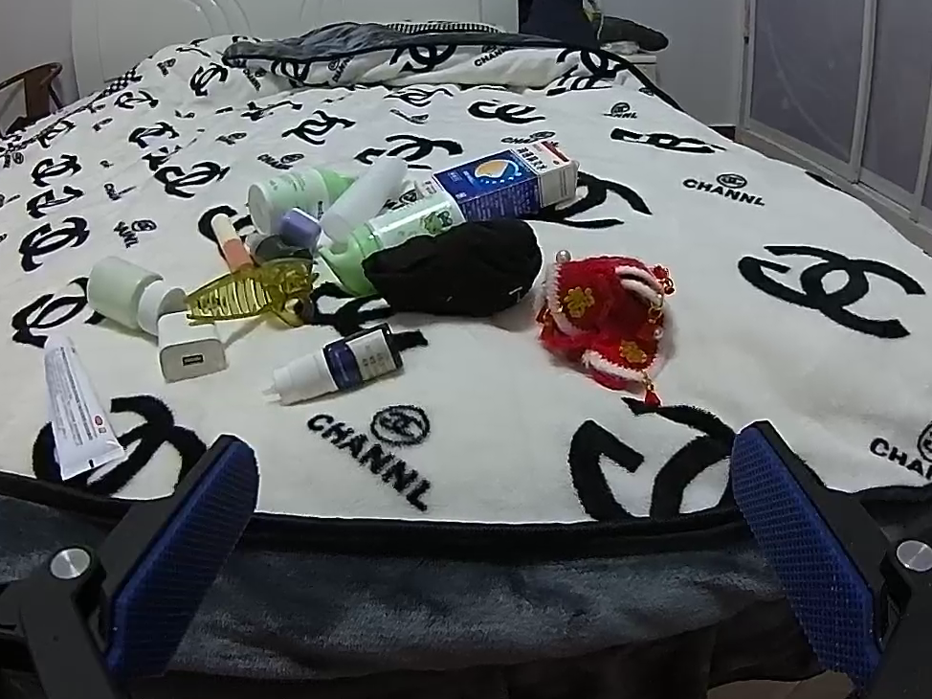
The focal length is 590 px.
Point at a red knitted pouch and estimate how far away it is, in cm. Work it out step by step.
Pixel: (610, 319)
Opposite edges: (536, 315), (663, 334)
Size in the image = √((663 - 536)² + (334 - 315)²) = 128 px
True size ≈ 6.6 cm
Distance from the camera = focal length × true size / size in the image = 590 × 6.6 / 128 = 30.4 cm
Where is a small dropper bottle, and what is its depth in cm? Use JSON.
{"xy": [342, 364], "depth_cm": 27.1}
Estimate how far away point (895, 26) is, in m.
1.48
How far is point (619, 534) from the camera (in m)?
0.21
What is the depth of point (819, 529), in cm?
7.6
